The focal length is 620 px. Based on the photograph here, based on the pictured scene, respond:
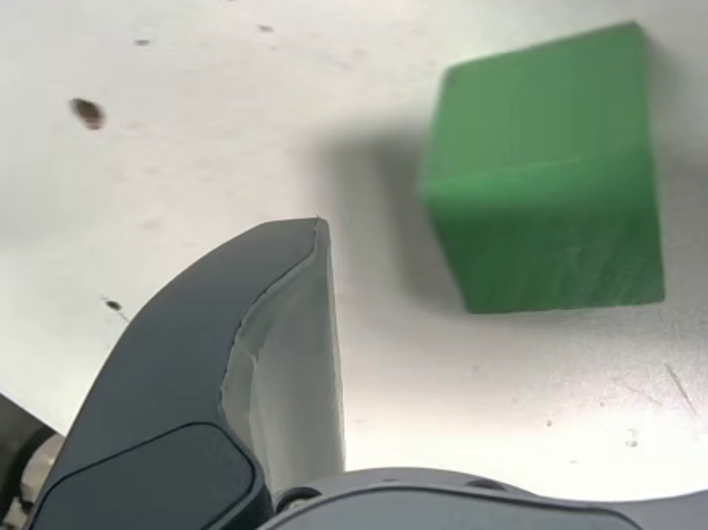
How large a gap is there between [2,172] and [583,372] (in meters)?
0.207

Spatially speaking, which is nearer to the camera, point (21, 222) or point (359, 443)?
point (21, 222)

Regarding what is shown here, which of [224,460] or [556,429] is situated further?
[556,429]

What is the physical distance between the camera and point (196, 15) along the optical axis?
0.469 feet

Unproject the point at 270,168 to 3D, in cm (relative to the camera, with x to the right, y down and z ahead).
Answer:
(-2.3, -2.7, 17.4)

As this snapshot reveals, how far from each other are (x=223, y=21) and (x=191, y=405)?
0.327ft

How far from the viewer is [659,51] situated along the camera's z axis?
0.128 meters

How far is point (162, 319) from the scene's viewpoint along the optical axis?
0.092 metres

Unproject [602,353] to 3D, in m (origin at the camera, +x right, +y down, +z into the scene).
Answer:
(0.080, 0.028, 0.203)

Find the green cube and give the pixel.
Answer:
(546,173)

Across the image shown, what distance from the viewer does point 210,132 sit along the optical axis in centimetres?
16.9

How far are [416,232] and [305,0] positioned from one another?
0.072m

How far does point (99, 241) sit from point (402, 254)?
0.363 ft

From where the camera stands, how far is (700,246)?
0.162m

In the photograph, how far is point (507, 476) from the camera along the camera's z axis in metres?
0.285

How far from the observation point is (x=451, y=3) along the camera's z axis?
0.129 meters

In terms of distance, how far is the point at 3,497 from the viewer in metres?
1.143

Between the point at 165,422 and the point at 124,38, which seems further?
the point at 124,38
